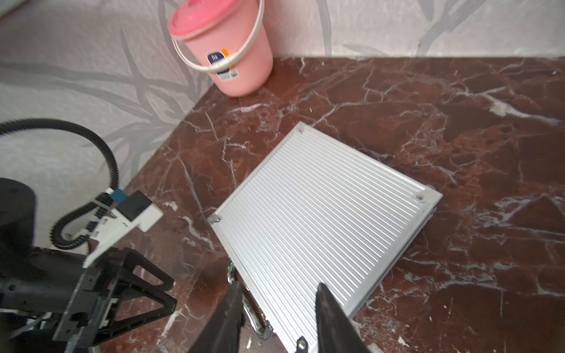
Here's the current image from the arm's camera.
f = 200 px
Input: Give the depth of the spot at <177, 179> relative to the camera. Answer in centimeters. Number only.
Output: 47.6
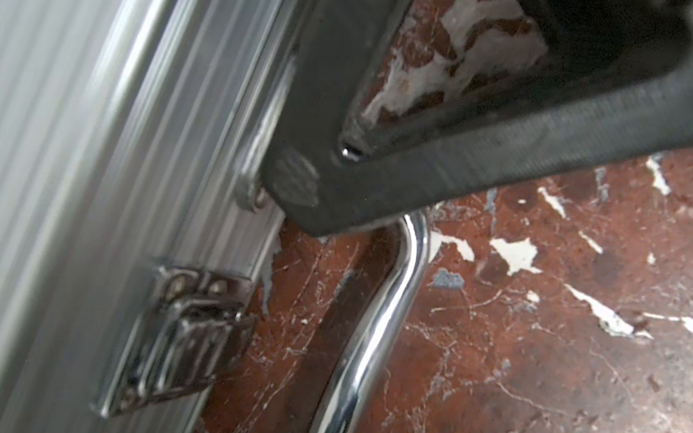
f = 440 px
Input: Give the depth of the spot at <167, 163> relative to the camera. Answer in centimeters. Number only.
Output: 7.6
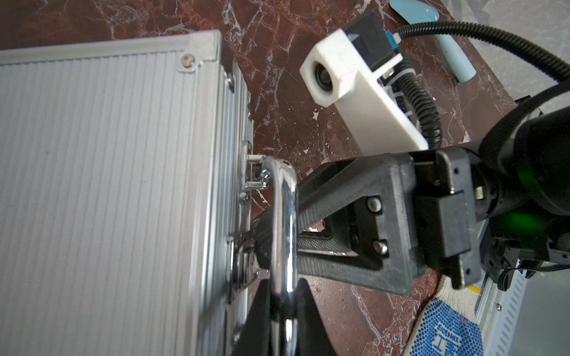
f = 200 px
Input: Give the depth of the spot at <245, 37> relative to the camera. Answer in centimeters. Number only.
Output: 25.5
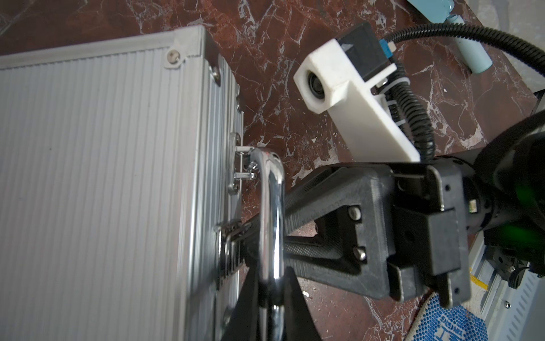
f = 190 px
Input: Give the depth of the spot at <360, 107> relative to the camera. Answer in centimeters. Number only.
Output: 11.8
